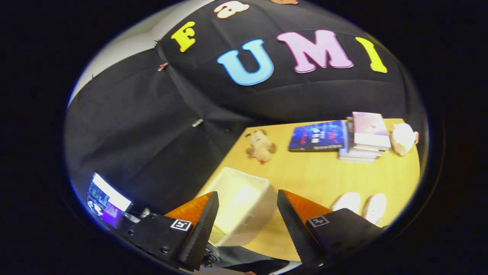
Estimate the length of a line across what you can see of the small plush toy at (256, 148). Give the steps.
Actual span ≈ 14.4 cm
Endpoints: (247, 155), (269, 139)
Apparent span = √((269 - 247)² + (155 - 139)²) = 27 px
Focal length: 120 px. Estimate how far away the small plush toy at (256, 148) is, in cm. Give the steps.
Distance from the camera = focal length × actual span / apparent span = 120 × 14.4 / 27 = 64.0 cm
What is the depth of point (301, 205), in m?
0.10
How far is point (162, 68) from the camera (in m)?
0.81
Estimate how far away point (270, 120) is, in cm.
87.8
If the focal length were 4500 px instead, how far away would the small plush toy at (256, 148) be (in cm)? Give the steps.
Distance from the camera = focal length × actual span / apparent span = 4500 × 14.4 / 27 = 2400.0 cm
